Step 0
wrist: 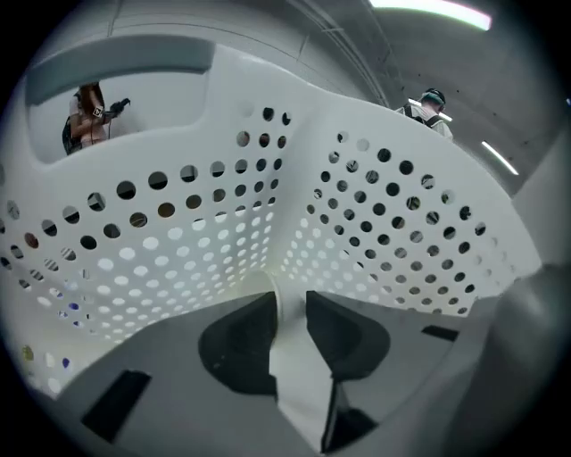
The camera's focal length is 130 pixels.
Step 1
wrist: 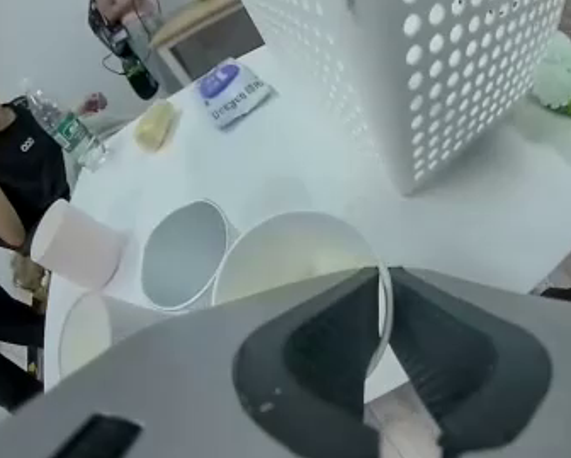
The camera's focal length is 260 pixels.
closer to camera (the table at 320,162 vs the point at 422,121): point at 422,121
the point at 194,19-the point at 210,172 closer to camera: point at 210,172
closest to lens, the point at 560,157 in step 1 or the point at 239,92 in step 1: point at 560,157 in step 1
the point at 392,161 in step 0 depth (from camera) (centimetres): 9
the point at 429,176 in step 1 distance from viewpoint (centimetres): 19
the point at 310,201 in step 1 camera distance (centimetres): 25
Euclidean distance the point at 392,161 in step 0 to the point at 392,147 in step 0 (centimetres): 1
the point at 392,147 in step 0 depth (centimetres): 9
